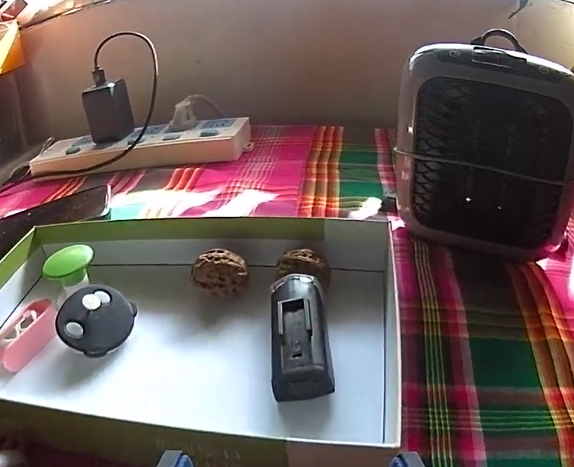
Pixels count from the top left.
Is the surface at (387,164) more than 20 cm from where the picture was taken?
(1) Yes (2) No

1

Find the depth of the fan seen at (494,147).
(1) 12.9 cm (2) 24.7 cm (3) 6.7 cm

2

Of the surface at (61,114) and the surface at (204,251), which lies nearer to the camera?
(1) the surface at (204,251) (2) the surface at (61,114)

1

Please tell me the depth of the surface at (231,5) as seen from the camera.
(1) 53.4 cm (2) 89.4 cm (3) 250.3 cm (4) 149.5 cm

1

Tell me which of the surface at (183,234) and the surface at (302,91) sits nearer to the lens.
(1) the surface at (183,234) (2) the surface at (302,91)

1

